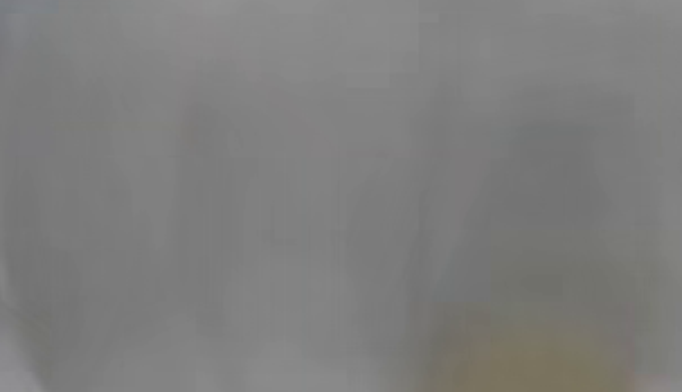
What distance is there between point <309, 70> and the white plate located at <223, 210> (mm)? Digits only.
51
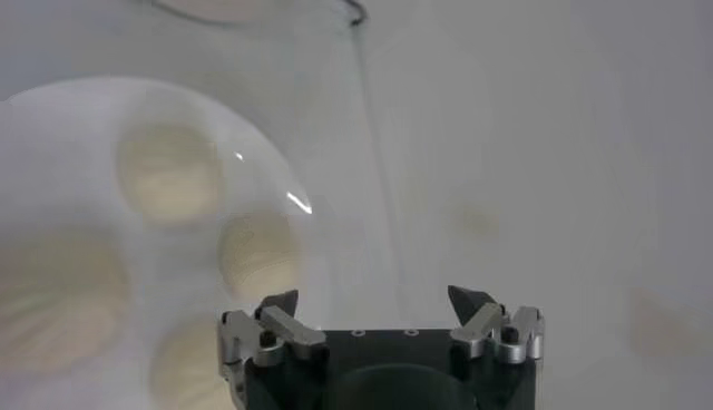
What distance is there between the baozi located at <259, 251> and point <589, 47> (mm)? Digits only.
447
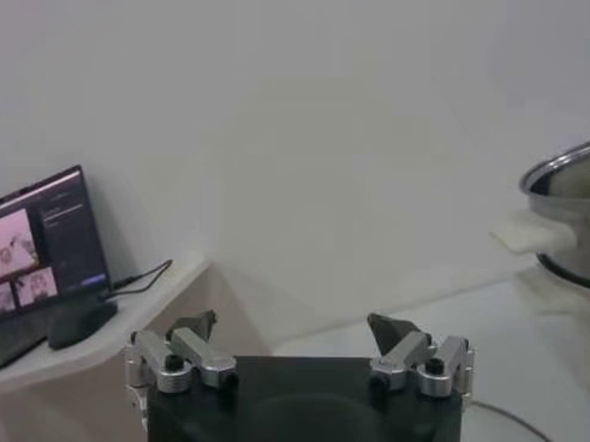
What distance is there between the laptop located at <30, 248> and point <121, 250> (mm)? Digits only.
185
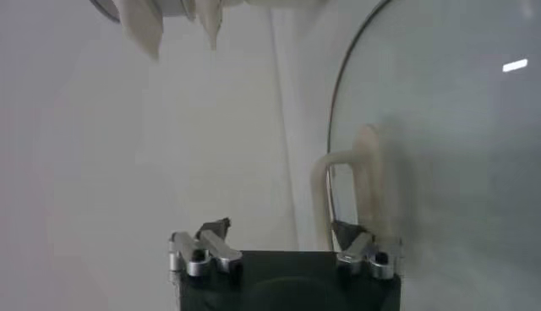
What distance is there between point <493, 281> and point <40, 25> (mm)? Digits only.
740
